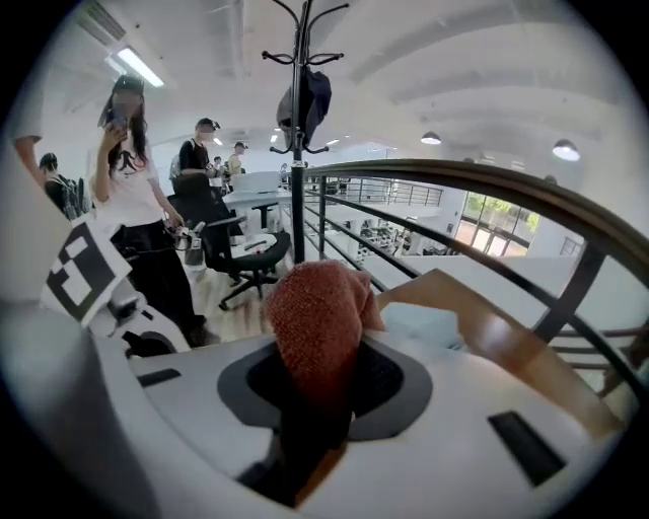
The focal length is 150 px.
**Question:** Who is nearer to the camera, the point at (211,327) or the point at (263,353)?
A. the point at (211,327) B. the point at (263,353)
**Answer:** B.

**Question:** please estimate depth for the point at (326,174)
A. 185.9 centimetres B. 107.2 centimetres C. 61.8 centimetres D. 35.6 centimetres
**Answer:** B.

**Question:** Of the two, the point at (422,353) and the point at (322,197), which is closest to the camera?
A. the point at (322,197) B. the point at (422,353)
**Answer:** B.

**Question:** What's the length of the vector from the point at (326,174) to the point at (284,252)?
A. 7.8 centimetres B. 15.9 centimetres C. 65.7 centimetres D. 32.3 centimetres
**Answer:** C.

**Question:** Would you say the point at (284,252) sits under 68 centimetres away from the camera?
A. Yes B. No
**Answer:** B.

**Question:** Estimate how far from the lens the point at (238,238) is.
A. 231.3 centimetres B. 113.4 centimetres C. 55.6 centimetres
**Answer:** B.

